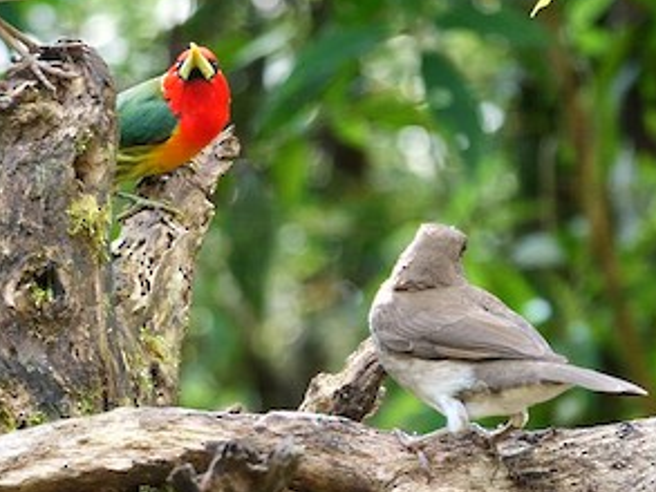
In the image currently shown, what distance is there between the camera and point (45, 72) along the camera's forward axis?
6.41 m

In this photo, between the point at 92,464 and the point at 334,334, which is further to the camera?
the point at 334,334

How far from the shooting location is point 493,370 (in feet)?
18.9

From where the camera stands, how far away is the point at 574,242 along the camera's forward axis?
12569mm

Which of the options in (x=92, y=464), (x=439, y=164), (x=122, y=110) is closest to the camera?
(x=92, y=464)

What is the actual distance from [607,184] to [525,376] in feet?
24.0

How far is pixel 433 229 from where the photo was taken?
638 centimetres

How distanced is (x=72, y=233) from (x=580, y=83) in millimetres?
6169

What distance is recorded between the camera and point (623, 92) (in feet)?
42.8

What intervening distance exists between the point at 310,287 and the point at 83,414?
11079 millimetres

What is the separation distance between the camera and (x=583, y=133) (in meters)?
11.7

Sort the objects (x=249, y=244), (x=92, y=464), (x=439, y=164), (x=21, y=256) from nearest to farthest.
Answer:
(x=92, y=464)
(x=21, y=256)
(x=249, y=244)
(x=439, y=164)

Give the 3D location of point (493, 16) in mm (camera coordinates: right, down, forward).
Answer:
(446, -618, 10430)

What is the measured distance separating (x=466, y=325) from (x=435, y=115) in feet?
16.0

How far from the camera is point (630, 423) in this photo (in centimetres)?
559

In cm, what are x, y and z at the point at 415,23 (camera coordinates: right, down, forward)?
(24, -61, 1064)

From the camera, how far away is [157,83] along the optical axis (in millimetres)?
8320

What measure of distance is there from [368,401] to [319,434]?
1373mm

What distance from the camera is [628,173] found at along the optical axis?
45.7 ft

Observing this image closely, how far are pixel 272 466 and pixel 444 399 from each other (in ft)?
6.10

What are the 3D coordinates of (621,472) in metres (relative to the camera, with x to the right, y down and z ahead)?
(0.41, 0.32, 5.45)

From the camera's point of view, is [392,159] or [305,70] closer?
[305,70]

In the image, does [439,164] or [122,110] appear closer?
[122,110]
